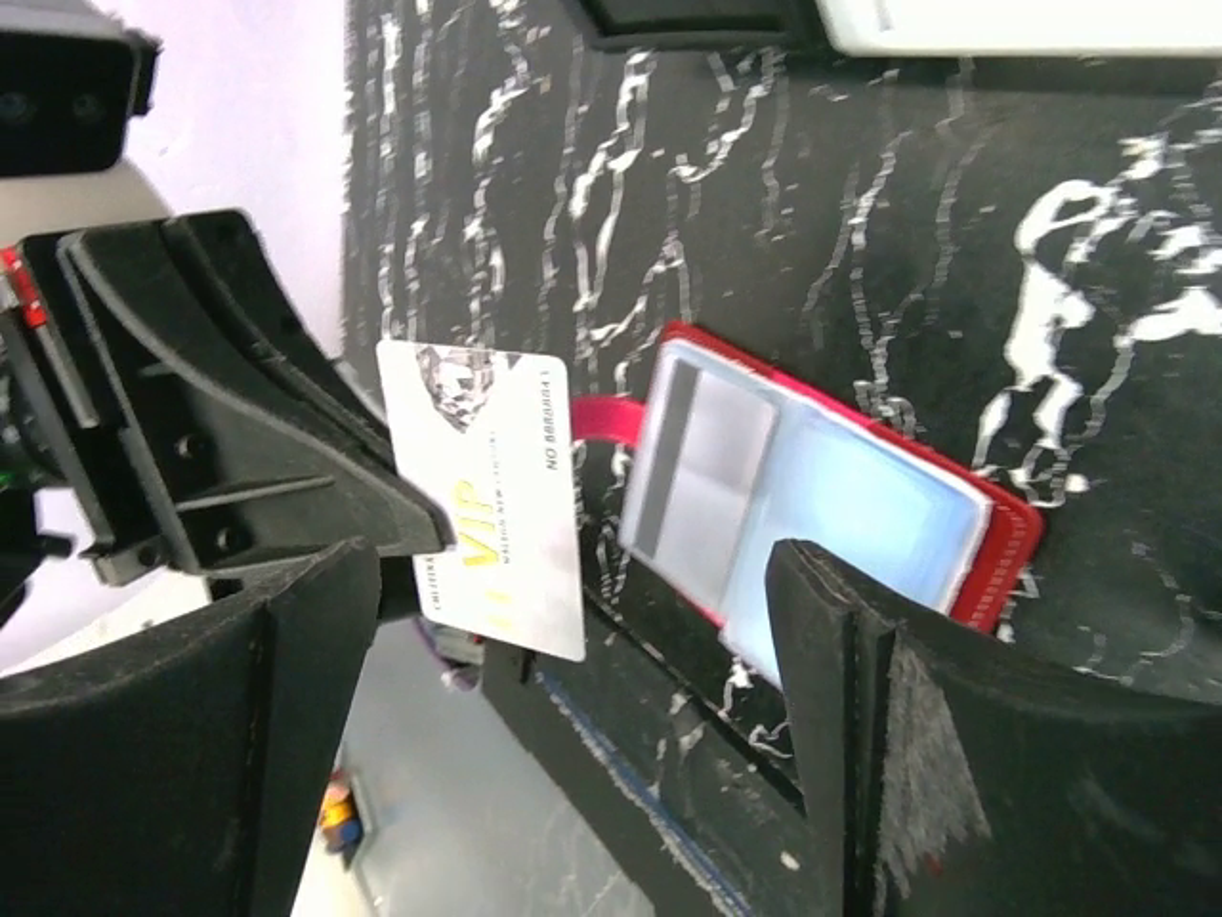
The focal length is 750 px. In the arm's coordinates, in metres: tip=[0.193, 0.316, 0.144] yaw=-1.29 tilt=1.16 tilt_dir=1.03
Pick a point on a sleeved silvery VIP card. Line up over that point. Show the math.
Sleeved silvery VIP card: pixel (478, 419)
Where the gripper would land: (918, 495)
Gap right in the picture ≈ -0.045 m
Gap up in the picture ≈ 0.023 m
Picture right, in the arm's axes = (cos(yaw), sin(yaw)) = (cos(-1.29), sin(-1.29)) = (0.277, -0.961)
Picture up, in the arm's axes = (-sin(yaw), cos(yaw)) = (0.961, 0.277)
Move = gap right · picture right + gap up · picture up = -0.045 · (0.277, -0.961) + 0.023 · (0.961, 0.277) = (0.010, 0.050) m
New position = tip + move = (0.193, 0.316) + (0.010, 0.050) = (0.203, 0.366) m
Distance to move = √(0.010² + 0.050²) = 0.051 m
Lined up already (within 0.02 m)? 0.051 ≥ 0.02, so no
